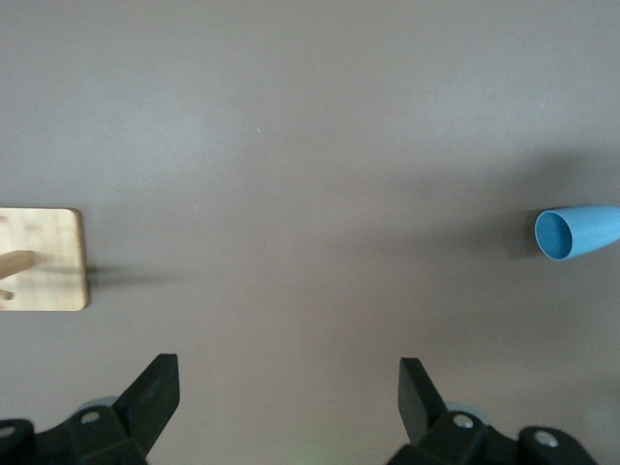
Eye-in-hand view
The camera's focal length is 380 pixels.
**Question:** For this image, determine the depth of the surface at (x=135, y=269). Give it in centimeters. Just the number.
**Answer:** 58.6

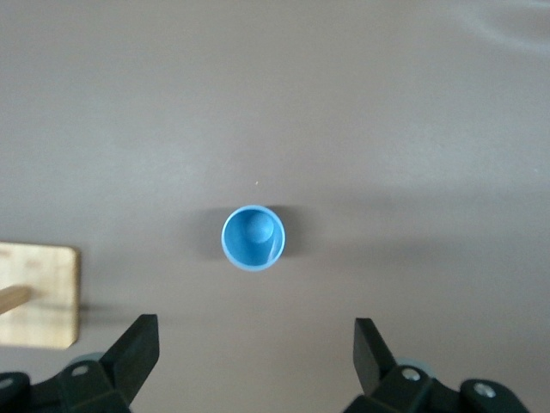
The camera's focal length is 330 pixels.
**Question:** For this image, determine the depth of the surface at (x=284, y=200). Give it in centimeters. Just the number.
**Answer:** 51.4

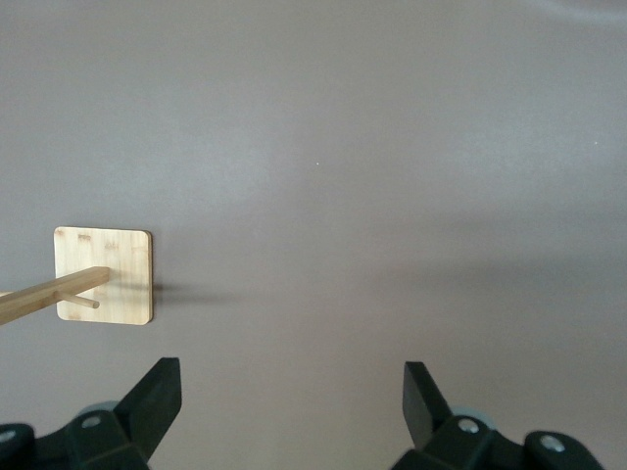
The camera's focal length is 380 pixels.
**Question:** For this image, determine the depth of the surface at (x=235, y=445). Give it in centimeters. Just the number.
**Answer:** 67.1

